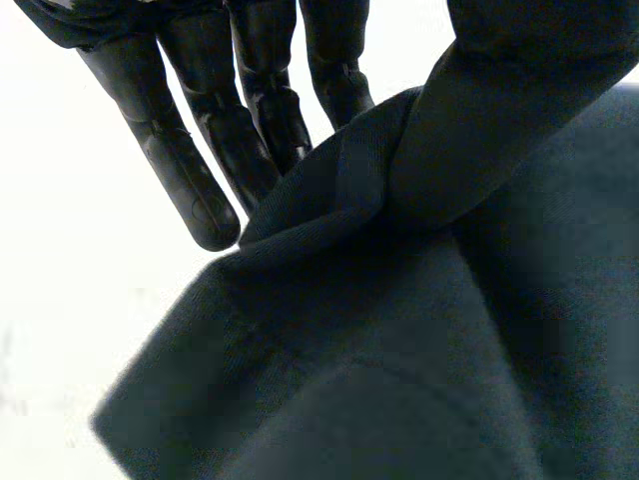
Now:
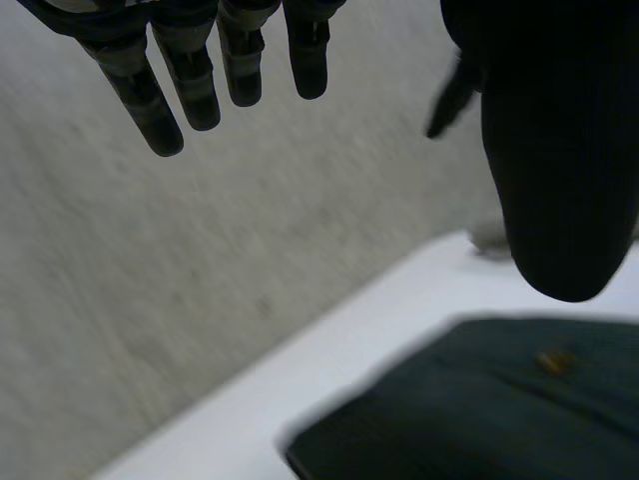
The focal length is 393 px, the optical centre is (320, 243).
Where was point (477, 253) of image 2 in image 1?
out of view
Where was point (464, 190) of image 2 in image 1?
out of view
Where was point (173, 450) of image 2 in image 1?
out of view
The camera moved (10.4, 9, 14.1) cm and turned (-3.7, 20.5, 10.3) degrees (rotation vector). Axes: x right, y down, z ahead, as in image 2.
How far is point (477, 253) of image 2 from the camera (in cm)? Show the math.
Same point in image 1: out of view, so can't triangulate
Depth ~ 63.0 cm
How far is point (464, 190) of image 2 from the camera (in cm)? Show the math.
Same point in image 1: out of view, so can't triangulate
Depth ~ 96.9 cm
